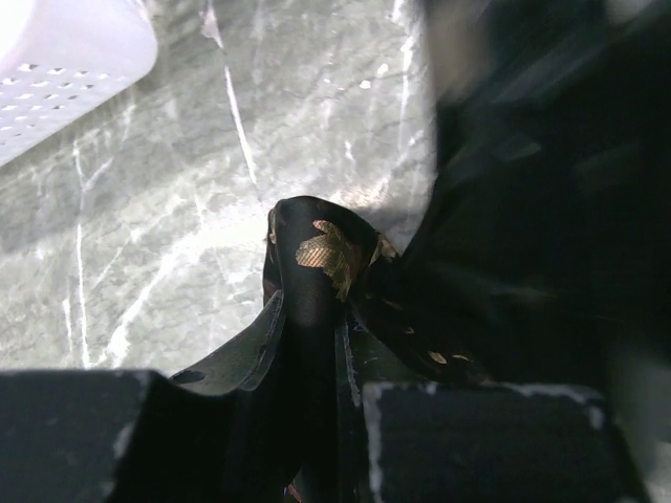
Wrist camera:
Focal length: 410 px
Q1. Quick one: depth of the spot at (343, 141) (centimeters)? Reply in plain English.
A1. 20.2 centimetres from the camera.

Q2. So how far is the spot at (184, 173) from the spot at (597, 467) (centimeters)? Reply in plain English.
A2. 23.1 centimetres

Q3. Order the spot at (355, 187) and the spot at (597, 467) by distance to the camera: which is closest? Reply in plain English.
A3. I'd say the spot at (597, 467).

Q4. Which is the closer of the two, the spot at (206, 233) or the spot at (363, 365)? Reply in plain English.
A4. The spot at (363, 365) is closer.

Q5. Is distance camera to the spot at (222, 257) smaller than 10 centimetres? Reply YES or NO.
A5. NO

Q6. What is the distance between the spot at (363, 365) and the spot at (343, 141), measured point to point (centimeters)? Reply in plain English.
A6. Around 14.2 centimetres.

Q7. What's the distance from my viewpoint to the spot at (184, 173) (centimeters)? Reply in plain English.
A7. It's roughly 22.7 centimetres from the lens.

